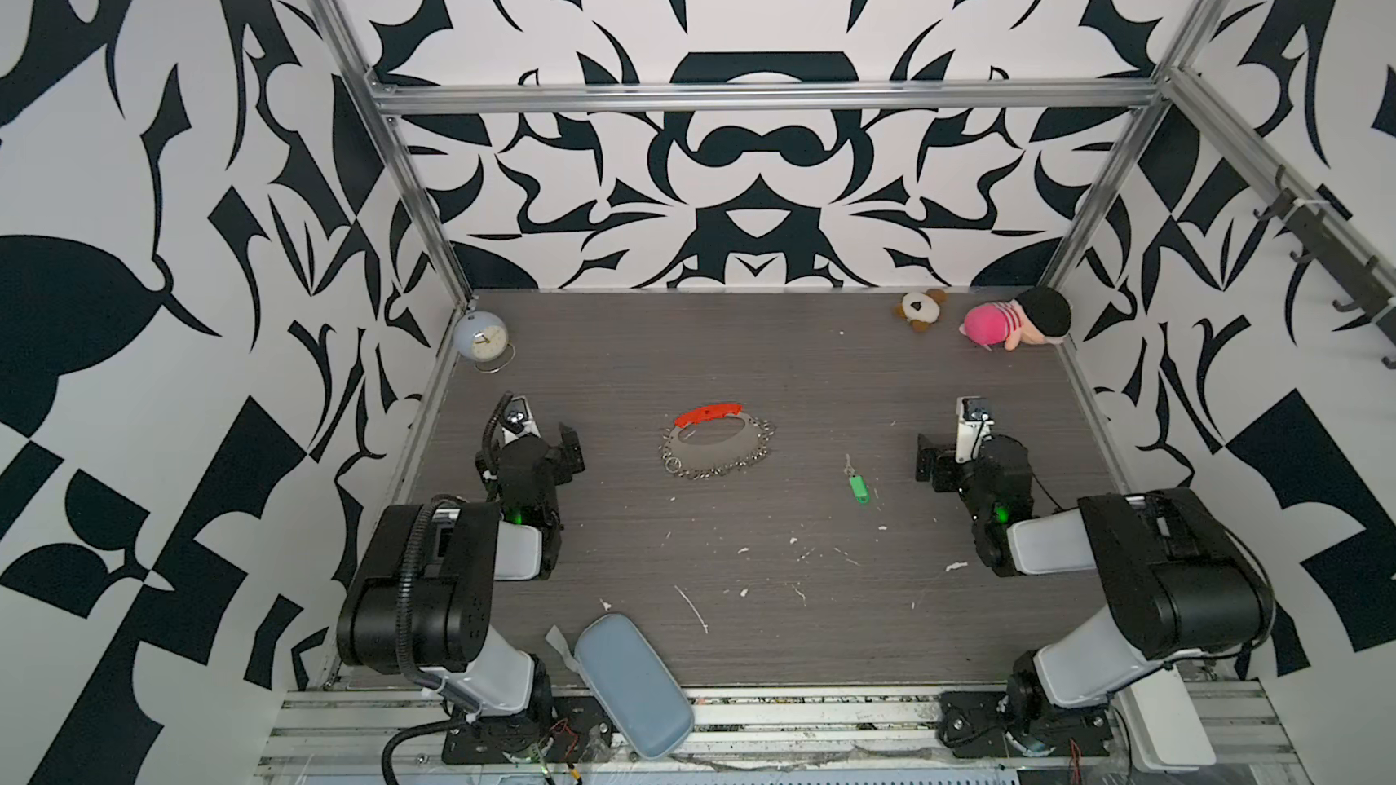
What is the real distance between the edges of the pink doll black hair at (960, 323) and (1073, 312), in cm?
19.7
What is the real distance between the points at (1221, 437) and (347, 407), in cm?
124.8
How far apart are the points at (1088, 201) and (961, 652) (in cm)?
81.8
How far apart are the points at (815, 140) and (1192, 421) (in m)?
0.717
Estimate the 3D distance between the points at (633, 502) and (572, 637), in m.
0.218
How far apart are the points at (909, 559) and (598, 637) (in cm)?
44.5
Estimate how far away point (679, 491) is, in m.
0.970
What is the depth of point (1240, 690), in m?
0.797
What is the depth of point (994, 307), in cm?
112.9
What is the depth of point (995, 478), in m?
0.758
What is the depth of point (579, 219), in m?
1.155
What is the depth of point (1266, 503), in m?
0.761
